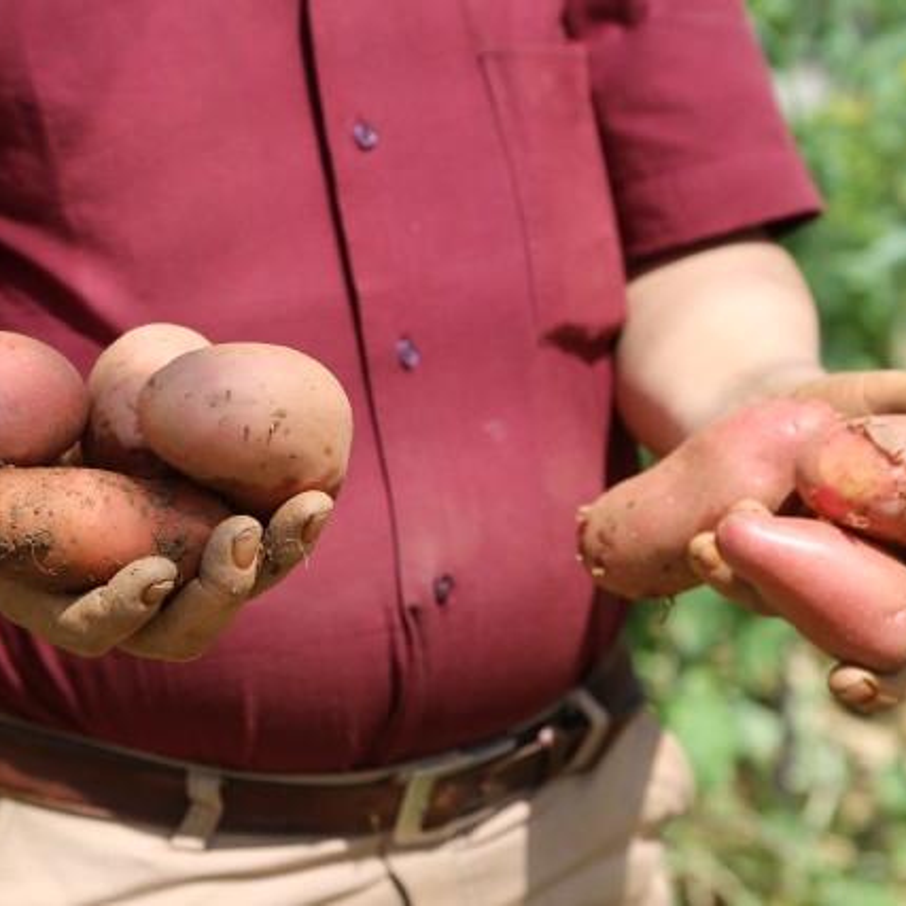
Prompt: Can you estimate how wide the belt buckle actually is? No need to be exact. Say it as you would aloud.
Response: four centimetres

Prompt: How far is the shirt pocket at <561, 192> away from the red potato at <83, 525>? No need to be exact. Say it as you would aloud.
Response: thirty-three centimetres

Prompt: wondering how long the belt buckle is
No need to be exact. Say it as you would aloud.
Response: six centimetres

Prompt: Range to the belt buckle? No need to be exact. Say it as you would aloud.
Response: one hundred twenty-four centimetres

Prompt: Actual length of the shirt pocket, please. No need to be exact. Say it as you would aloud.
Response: fourteen centimetres

